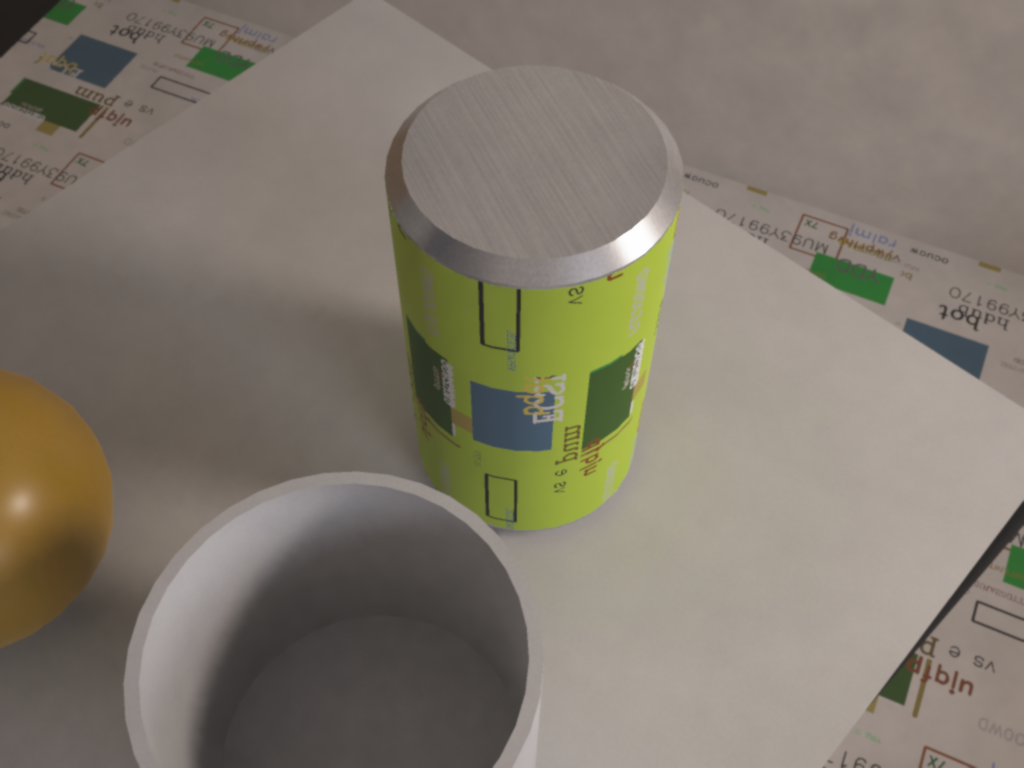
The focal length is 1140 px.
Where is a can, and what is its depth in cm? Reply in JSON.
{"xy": [531, 285], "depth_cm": 23.3}
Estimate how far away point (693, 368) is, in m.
0.365
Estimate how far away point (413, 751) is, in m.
0.294
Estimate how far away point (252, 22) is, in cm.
122.1
